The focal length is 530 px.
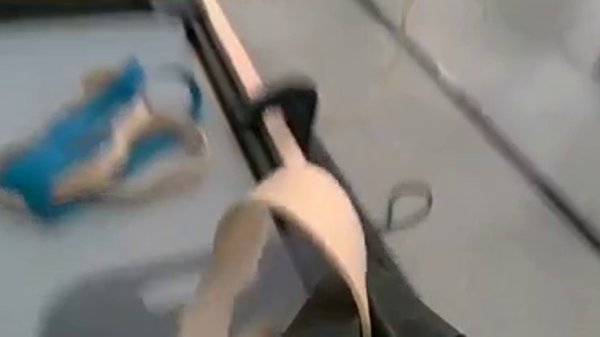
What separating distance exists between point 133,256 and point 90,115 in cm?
11.5

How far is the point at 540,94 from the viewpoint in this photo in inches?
94.63

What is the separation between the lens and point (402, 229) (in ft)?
5.335

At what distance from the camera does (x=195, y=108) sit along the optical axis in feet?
1.413

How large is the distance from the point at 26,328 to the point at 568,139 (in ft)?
7.366

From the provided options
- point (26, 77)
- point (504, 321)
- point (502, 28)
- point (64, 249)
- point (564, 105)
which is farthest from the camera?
point (502, 28)

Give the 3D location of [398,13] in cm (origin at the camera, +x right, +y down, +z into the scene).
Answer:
(50.3, -78.6, 277.4)

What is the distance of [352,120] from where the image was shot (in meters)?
2.014

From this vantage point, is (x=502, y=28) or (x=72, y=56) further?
(x=502, y=28)

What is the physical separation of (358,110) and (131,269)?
1.801 metres

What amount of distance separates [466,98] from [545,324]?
3.620ft

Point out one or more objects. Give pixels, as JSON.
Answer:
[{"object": "flat tan rubber band", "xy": [265, 259]}]

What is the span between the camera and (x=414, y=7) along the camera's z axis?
2.854 metres

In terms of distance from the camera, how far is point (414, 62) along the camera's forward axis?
2.424 meters

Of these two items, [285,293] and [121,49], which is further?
[121,49]

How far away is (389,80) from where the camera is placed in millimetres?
2268

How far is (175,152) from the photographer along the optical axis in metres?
0.401

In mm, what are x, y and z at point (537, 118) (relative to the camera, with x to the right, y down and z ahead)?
(999, -208, 2243)
